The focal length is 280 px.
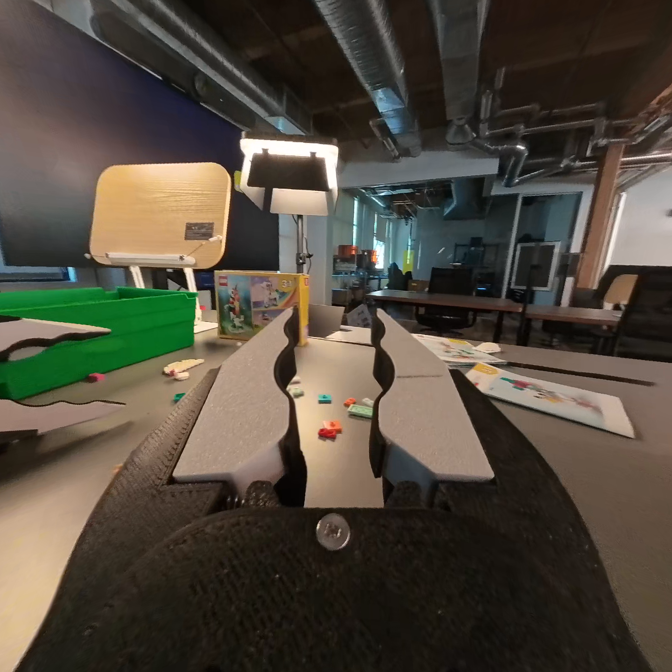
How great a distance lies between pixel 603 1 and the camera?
255.0cm

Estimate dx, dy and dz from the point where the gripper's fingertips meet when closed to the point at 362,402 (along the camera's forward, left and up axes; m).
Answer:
(0.187, -0.032, -0.094)

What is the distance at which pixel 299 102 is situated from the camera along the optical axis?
11.738ft

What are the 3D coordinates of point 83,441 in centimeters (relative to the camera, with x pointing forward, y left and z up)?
(25.1, 22.5, -9.4)

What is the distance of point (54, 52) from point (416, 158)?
4.70 meters

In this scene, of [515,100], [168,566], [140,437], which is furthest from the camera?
[515,100]

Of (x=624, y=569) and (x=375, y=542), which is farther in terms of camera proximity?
(x=624, y=569)

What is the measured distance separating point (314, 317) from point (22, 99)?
1439 millimetres

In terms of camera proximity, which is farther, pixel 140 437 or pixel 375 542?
pixel 140 437

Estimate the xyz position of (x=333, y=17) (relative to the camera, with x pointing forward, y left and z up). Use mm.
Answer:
(2111, 22, 2386)

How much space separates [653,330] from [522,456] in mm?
2220

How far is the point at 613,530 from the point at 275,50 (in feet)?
13.75

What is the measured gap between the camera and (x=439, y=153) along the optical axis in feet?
14.89

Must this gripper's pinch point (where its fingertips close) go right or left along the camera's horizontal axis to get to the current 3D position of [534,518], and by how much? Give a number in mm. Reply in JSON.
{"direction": "right", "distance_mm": 39}

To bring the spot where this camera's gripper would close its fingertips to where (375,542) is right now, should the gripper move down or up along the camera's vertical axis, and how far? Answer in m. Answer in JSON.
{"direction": "down", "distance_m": 0.049}

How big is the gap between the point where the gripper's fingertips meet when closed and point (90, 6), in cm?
333.9

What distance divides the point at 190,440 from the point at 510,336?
16.502ft

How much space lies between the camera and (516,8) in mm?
2592

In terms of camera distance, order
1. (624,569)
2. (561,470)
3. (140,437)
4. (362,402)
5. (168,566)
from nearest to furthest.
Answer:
(168,566) < (624,569) < (561,470) < (140,437) < (362,402)

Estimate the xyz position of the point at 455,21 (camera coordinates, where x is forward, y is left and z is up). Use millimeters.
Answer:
(2206, -935, 2463)

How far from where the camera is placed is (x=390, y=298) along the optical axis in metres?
2.47

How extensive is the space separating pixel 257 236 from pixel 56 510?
2336mm

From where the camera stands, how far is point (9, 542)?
15.9cm

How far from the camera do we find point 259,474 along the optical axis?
0.220ft

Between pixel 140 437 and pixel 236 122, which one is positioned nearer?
pixel 140 437

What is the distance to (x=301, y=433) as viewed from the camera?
0.27m

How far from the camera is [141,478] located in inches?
2.46
